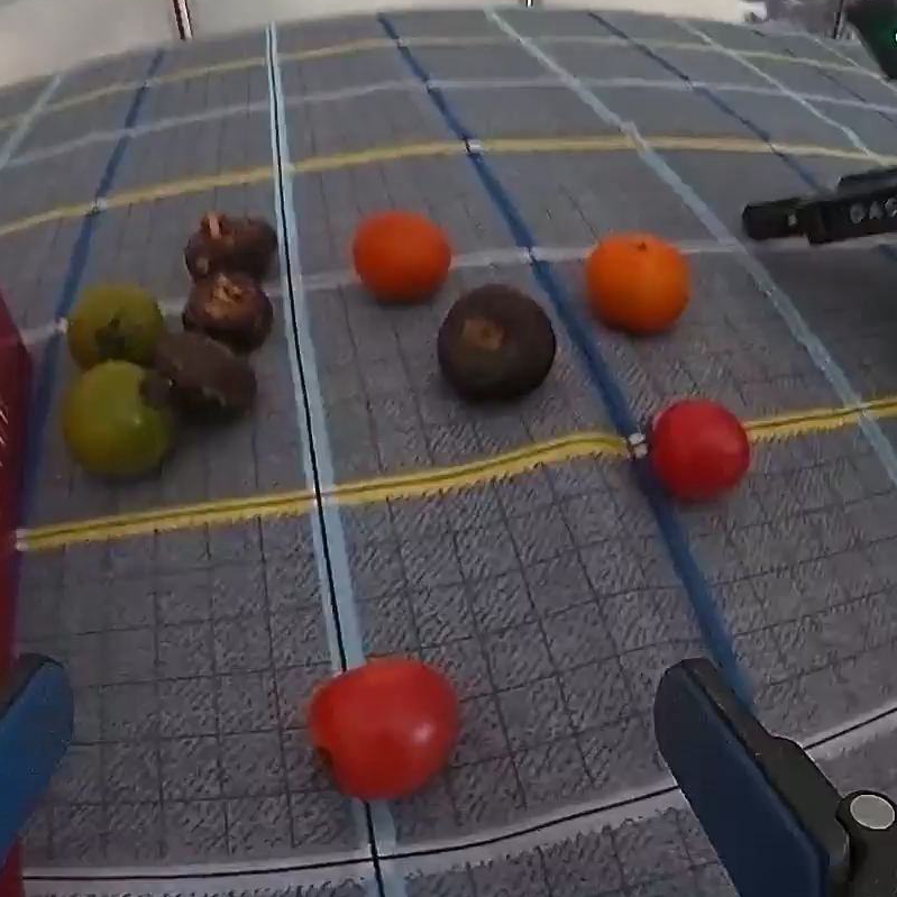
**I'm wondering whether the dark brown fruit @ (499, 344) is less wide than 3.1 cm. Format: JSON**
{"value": false}

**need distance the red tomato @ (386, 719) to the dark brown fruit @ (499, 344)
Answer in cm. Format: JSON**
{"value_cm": 13.7}

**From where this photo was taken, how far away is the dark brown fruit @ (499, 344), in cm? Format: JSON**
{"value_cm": 23.4}

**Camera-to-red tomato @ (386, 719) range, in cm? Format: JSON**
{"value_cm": 14.7}

